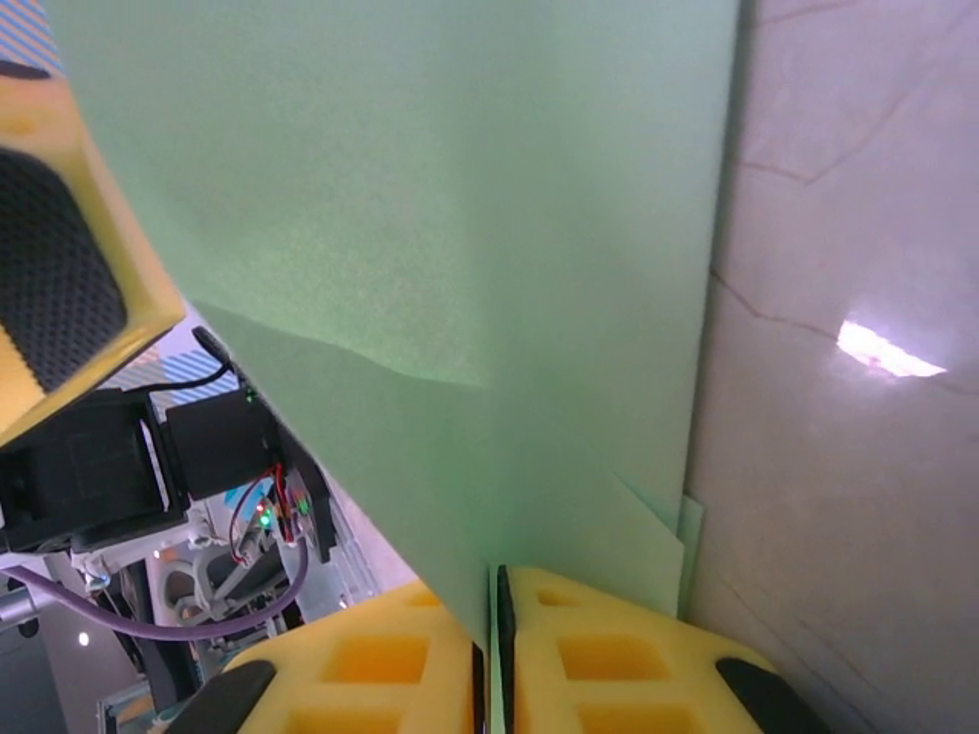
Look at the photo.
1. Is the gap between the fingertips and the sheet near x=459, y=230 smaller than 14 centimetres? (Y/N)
Y.
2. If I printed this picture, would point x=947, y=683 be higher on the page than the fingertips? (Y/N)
N.
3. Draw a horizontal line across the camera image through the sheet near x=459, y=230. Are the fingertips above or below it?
Below.
